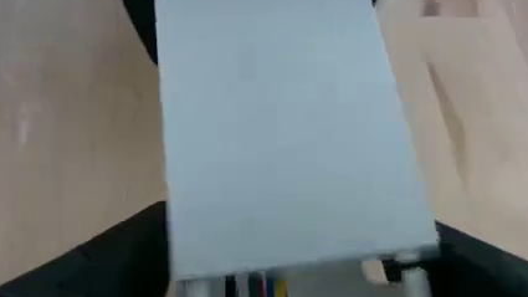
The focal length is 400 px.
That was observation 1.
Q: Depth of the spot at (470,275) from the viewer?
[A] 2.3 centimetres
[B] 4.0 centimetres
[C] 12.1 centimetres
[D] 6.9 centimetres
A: D
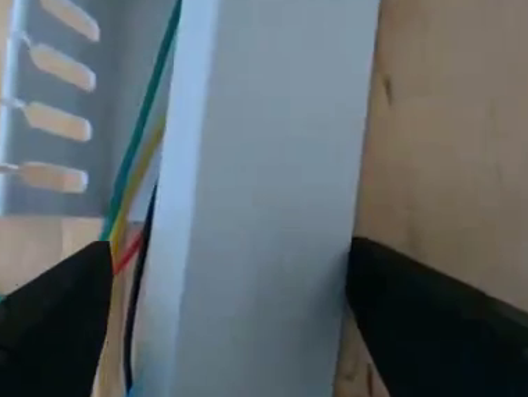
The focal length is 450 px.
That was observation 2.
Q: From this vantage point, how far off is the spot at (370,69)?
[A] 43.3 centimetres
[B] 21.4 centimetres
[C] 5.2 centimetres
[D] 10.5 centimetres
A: D
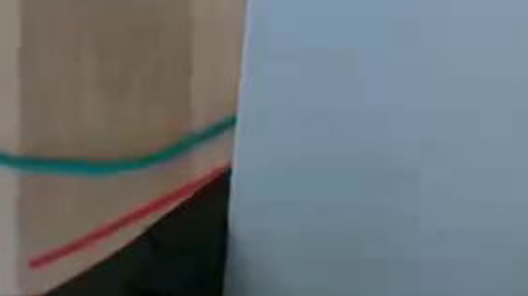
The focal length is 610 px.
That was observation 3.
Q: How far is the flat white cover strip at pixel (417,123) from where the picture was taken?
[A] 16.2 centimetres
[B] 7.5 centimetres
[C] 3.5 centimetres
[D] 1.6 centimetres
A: B
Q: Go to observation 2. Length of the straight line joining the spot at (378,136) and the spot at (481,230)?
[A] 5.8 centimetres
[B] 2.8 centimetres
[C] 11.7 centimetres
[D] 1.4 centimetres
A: B
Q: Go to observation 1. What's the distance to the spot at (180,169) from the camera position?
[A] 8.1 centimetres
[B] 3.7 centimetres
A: A
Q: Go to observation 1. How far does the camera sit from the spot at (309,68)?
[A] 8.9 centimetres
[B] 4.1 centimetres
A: A
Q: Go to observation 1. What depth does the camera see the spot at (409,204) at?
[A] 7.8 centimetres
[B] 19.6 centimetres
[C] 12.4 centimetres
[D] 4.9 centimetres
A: A
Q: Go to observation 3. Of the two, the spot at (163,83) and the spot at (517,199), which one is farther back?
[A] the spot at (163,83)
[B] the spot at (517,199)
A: A
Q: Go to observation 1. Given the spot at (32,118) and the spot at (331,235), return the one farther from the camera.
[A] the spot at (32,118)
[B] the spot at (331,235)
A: A
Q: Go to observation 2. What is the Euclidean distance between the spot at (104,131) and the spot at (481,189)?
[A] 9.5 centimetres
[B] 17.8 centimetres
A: A
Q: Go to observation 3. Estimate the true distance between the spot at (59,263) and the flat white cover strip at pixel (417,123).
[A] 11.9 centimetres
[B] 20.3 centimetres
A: A
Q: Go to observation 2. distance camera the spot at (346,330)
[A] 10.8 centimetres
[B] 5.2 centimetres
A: A
